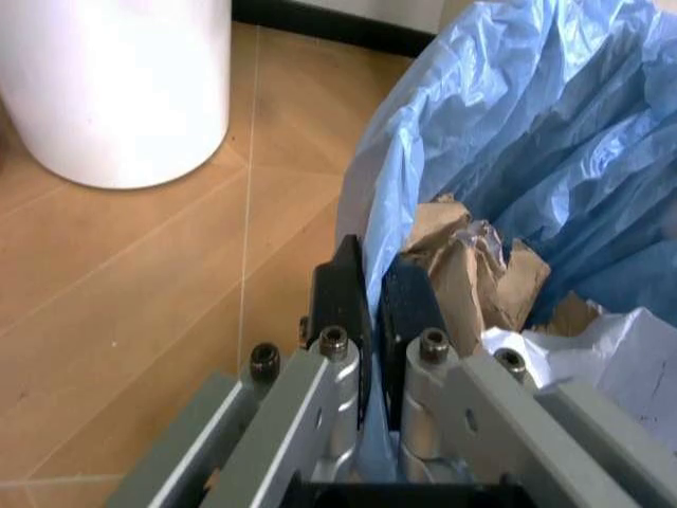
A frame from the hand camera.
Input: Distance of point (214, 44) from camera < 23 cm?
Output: No.
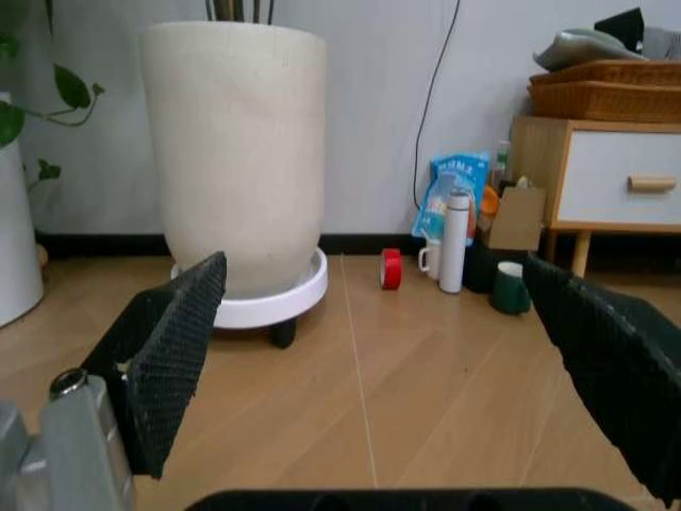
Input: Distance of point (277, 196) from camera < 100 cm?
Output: Yes.
